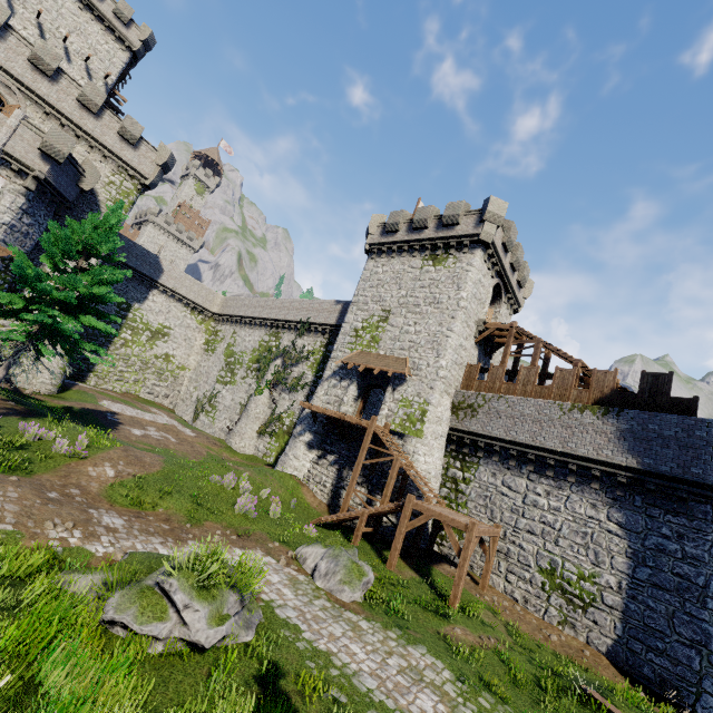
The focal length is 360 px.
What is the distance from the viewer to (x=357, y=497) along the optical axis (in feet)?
70.7

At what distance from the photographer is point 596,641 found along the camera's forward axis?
14.4 meters

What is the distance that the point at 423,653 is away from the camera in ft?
33.1

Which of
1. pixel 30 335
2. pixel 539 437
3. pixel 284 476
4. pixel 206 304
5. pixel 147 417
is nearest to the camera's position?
pixel 30 335

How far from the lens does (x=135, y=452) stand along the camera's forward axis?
1714cm

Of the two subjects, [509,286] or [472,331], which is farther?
[509,286]

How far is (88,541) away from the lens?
9562 millimetres

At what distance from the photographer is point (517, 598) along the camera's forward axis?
55.6 ft

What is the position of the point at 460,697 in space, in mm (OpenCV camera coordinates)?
(2566, 8411, 8781)

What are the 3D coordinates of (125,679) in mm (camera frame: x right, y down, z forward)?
(-3622, 5054, 5586)

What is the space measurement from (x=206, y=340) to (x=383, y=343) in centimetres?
2935

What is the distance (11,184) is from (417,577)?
3347cm

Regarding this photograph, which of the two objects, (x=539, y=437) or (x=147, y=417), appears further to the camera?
(x=147, y=417)

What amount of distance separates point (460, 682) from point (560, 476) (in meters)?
11.5

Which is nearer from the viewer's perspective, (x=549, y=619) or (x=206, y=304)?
(x=549, y=619)

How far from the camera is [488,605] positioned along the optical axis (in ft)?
50.9

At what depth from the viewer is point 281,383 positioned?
34.3 metres

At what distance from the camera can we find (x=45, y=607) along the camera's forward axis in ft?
19.3

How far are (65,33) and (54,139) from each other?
21.8m

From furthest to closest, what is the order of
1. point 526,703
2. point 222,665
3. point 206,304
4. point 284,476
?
point 206,304 → point 284,476 → point 526,703 → point 222,665

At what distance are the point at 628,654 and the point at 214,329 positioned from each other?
45876 mm

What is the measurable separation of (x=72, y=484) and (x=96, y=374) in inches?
1172

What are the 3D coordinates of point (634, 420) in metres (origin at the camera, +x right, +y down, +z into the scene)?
(12.46, 2.87, 15.98)
